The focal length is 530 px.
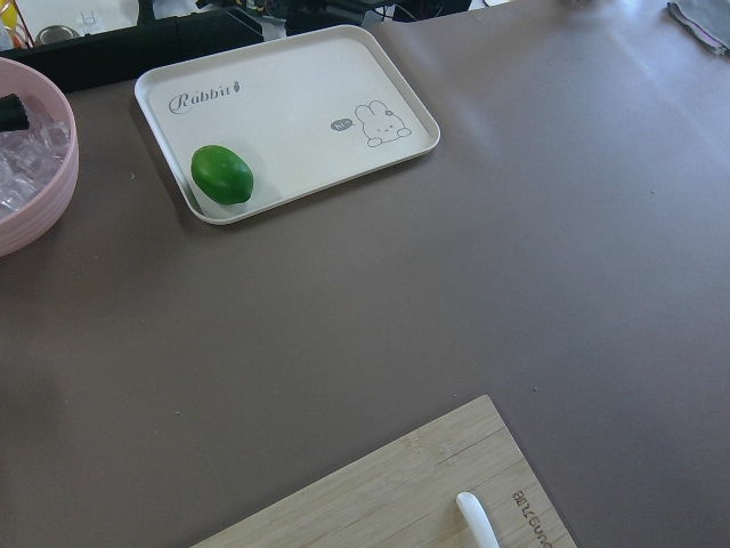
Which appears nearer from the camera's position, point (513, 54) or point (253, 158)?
point (253, 158)

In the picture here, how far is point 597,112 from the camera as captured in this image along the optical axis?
2.349 feet

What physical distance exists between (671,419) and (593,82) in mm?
468

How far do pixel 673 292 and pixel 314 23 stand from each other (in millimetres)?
568

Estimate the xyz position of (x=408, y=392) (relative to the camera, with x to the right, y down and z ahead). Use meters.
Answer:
(0.040, 0.107, 0.495)

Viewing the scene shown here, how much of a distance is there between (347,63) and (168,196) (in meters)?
0.29

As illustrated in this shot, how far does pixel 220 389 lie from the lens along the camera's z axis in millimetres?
468

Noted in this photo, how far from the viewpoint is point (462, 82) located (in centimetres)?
70.0

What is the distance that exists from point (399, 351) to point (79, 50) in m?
0.47

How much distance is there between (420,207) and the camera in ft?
1.95

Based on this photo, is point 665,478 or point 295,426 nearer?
point 295,426

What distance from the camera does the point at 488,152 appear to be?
651 millimetres

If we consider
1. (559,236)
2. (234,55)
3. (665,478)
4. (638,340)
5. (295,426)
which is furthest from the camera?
(234,55)

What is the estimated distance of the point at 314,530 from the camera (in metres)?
0.42

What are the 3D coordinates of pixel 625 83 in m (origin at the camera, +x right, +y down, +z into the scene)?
(0.370, -0.275, 0.754)

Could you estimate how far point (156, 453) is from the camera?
1.431 feet

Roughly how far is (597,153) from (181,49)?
0.53 meters

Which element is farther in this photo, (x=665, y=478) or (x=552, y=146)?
(x=552, y=146)

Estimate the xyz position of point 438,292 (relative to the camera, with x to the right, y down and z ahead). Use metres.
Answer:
(0.076, 0.016, 0.549)

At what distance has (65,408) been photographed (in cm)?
44.1

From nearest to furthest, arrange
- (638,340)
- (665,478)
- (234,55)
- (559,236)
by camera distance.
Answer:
1. (665,478)
2. (638,340)
3. (559,236)
4. (234,55)

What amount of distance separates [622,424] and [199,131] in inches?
21.12

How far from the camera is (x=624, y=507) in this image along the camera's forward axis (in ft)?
1.56
